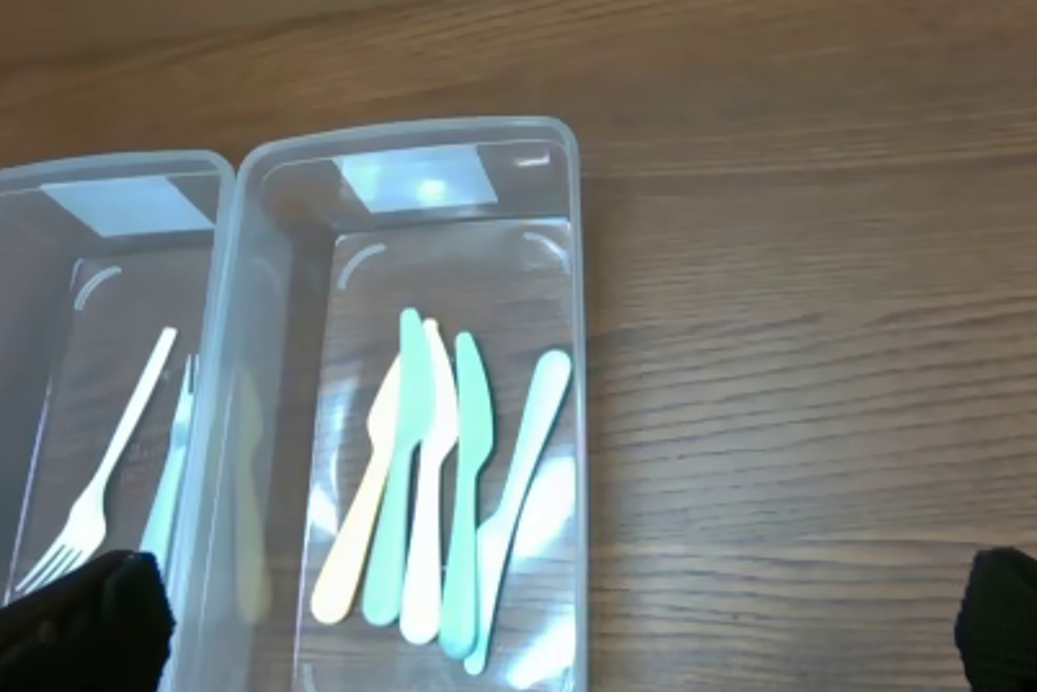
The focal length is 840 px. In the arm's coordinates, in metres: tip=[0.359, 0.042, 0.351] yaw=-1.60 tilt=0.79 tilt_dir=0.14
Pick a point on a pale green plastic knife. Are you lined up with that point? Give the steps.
Pale green plastic knife: at (385, 574)
Where the gripper would land, going straight down: (667, 587)
Offset right in the picture ~ -0.150 m
Offset up in the picture ~ 0.006 m
Picture right, in the arm's axes = (cos(yaw), sin(yaw)) = (cos(-1.60), sin(-1.60)) = (-0.029, -1.000)
Picture up, in the arm's axes = (-sin(yaw), cos(yaw)) = (1.000, -0.029)
Move = offset right * picture right + offset up * picture up = -0.150 * (-0.029, -1.000) + 0.006 * (1.000, -0.029) = (0.010, 0.150) m
Goal = tip + move = (0.359, 0.042) + (0.010, 0.150) = (0.369, 0.192) m
Length of the move = sqrt(0.010**2 + 0.150**2) = 0.150 m
Lined up (within 0.02 m)? 0.150 >= 0.02, so no
